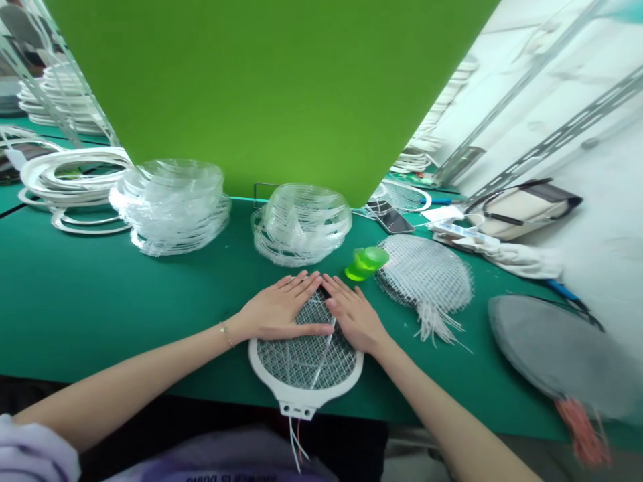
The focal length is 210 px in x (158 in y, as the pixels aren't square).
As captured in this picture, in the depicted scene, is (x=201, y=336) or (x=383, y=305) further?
(x=383, y=305)

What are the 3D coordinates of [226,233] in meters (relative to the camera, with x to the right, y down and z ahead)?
(-0.217, -0.022, 0.449)

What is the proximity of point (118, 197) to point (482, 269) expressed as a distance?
2.607ft

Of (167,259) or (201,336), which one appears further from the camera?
(167,259)

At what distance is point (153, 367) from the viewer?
21.0cm

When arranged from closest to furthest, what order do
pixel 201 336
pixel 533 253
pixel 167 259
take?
pixel 201 336 < pixel 167 259 < pixel 533 253

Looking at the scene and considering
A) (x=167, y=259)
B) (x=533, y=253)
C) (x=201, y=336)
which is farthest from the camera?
(x=533, y=253)

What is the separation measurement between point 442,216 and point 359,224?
0.261m

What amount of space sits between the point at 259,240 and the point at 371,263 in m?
0.227

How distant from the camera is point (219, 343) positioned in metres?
0.249

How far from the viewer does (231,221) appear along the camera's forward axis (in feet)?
1.563

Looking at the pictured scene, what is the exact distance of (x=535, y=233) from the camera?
64.6 centimetres

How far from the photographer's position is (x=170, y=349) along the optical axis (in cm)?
22.5

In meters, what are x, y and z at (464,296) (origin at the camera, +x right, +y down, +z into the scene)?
(0.268, 0.141, 0.454)

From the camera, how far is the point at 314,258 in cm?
41.8

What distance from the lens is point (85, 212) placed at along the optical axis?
401 mm

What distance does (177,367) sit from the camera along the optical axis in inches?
8.69

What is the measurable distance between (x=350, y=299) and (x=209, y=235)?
1.049ft

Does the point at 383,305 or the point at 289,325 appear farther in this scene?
the point at 383,305

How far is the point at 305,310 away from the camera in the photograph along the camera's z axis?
0.355m

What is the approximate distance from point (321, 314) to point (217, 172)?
42.1 cm

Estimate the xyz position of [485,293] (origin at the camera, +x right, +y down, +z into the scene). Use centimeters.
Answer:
(34.0, 14.6, 50.6)

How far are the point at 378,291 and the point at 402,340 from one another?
10.8 cm
